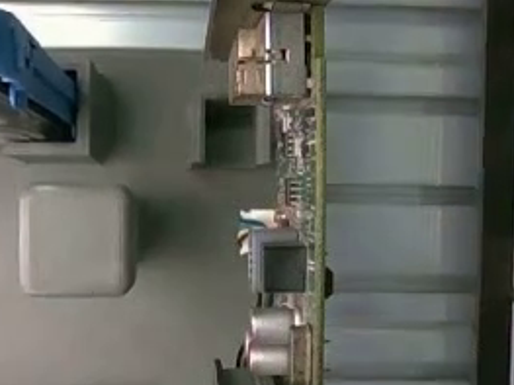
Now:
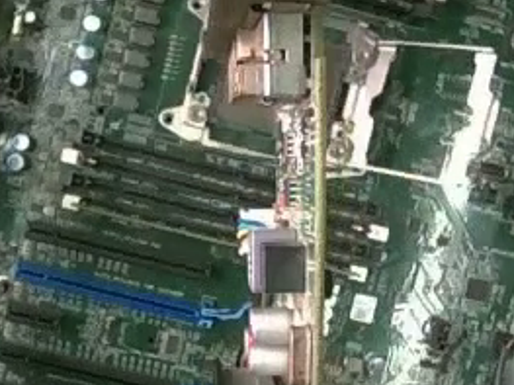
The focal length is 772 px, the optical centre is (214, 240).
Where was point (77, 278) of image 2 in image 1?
out of view
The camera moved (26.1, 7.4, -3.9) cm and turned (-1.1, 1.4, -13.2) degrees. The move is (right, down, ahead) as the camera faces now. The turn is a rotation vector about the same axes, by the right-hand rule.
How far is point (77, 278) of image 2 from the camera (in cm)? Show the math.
Same point in image 1: out of view, so can't triangulate
Depth by eye ≈ 37.1 cm
